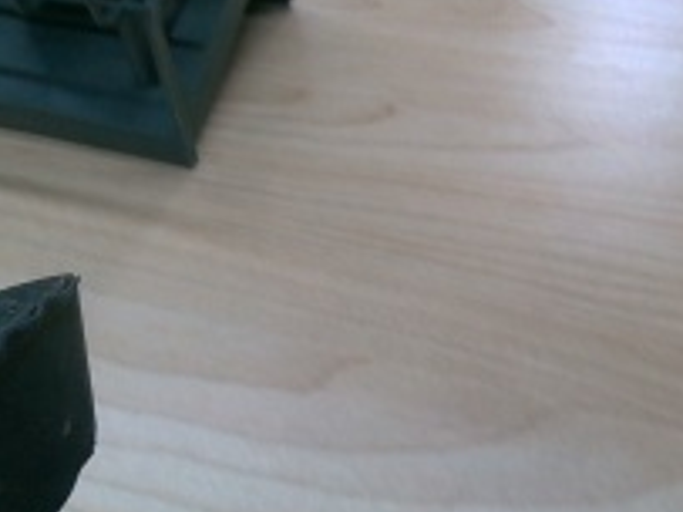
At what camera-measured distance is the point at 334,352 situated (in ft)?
0.645

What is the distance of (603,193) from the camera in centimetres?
22.1

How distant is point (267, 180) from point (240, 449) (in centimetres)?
9.0

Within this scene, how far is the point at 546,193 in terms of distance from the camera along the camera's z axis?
8.79 inches

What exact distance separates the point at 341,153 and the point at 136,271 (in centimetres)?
7.5

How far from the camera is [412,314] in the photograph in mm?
202

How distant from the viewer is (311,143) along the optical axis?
24.5 cm

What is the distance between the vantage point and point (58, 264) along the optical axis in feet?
0.733

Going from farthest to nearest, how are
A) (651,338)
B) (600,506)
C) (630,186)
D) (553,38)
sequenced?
1. (553,38)
2. (630,186)
3. (651,338)
4. (600,506)

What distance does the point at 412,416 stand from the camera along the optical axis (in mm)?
184

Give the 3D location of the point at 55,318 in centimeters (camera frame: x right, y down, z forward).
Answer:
(-3.1, 0.7, 8.2)

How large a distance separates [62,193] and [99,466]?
9.7 centimetres

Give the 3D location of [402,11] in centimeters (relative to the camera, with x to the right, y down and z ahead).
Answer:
(2.4, -9.5, 28.4)

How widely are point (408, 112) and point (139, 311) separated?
4.35 inches

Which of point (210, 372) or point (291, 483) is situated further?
point (210, 372)

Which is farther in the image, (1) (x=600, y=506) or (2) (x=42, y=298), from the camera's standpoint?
(1) (x=600, y=506)

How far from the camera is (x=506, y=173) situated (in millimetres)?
230

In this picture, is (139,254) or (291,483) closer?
(291,483)

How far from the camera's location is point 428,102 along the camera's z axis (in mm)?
253

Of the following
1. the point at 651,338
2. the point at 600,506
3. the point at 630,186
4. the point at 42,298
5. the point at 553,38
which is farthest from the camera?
the point at 553,38

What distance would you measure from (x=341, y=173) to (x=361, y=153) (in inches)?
0.43

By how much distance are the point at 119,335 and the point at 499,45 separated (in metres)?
0.168

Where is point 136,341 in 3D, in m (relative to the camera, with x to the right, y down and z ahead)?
(-0.056, 0.023, 0.204)
